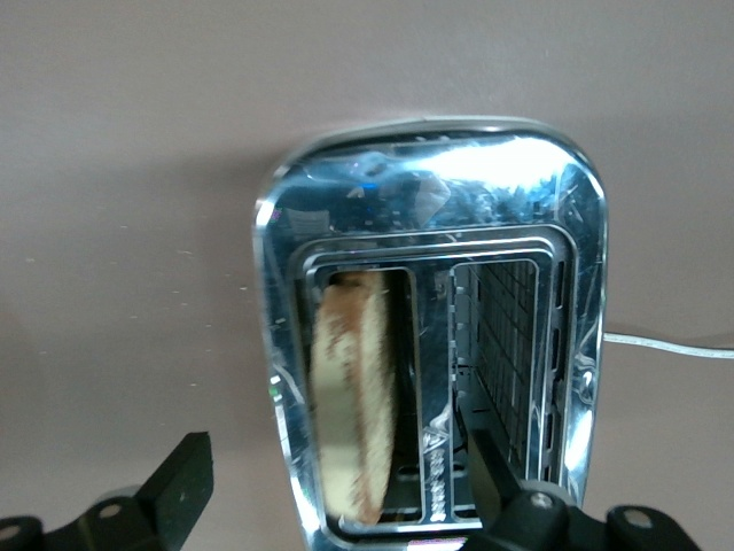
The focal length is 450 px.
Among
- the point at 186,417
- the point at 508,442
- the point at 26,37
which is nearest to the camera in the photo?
the point at 508,442

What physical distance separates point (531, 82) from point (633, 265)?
0.177 metres

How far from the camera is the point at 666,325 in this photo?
39.2cm

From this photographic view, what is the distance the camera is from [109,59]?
32.7 centimetres

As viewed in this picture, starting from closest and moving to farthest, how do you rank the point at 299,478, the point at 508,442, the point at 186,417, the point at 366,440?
the point at 366,440, the point at 299,478, the point at 508,442, the point at 186,417

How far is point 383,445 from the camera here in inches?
8.35

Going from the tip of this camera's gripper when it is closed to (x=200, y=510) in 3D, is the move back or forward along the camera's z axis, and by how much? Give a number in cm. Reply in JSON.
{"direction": "back", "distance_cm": 2.7}

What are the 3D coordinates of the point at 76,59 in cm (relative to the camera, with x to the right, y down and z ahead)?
(-21.9, -16.2, 32.7)

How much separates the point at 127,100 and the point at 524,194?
312 mm

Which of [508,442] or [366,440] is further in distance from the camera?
[508,442]

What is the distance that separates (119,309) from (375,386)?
294 millimetres

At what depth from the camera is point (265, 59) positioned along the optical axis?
1.073ft

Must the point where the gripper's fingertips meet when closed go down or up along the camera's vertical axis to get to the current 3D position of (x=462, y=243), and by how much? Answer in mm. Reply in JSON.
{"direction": "up", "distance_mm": 73}

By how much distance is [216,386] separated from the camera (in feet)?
1.358

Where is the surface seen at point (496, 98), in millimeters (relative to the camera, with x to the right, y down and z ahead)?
(96, -136, 334)

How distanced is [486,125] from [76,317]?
389 millimetres

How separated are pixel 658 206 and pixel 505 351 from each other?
0.696 ft

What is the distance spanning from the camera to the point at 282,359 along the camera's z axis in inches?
7.92

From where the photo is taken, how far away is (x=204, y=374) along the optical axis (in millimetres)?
410

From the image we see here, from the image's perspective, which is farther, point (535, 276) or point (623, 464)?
point (623, 464)

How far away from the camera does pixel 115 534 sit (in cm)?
9.5

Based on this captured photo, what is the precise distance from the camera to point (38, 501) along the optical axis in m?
0.456

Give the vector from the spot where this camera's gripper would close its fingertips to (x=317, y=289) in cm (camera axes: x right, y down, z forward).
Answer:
(-1.2, -5.4, 2.6)

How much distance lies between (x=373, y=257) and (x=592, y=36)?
27.0 centimetres

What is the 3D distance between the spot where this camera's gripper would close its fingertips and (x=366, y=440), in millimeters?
36

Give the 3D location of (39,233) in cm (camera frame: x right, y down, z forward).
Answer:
(-27.7, -3.7, 36.9)
